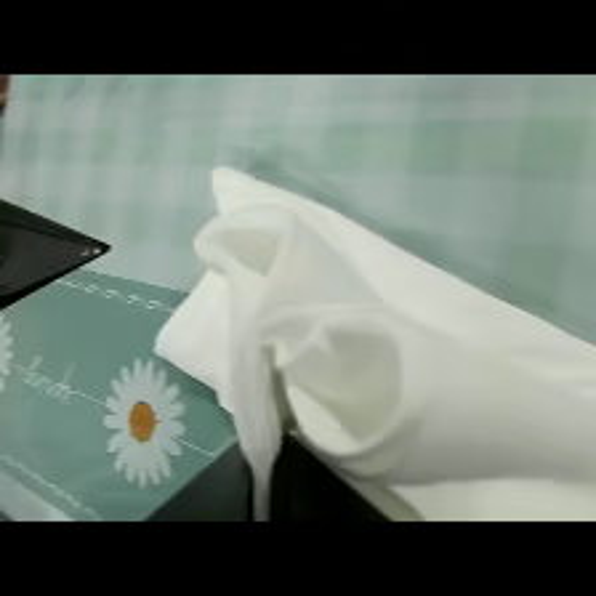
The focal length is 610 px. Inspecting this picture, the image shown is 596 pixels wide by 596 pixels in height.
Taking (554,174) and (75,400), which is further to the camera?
(75,400)

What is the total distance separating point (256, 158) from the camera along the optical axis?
0.535m

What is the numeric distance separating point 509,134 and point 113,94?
1.507ft

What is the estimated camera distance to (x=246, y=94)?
54.8 cm

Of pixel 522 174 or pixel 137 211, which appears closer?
pixel 522 174

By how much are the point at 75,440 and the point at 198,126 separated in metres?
0.362

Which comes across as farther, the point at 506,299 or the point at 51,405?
the point at 51,405

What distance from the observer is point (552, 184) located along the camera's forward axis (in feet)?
1.244

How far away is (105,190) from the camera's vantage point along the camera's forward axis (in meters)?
0.683

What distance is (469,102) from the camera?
418 millimetres

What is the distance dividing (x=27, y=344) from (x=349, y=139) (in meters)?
0.485

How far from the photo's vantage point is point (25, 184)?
2.601 ft

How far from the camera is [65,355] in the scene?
705 millimetres

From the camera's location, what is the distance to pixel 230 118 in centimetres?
55.9

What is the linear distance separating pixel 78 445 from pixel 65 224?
25.9cm

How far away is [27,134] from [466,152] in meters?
0.601

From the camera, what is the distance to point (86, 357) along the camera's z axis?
0.678 metres

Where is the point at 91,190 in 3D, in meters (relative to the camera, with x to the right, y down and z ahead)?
(-0.191, -0.161, 0.698)

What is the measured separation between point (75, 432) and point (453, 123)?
496mm

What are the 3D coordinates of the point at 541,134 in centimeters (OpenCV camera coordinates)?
(17.8, -12.4, 38.6)

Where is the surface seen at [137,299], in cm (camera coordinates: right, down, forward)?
(-12.5, -3.3, 62.8)
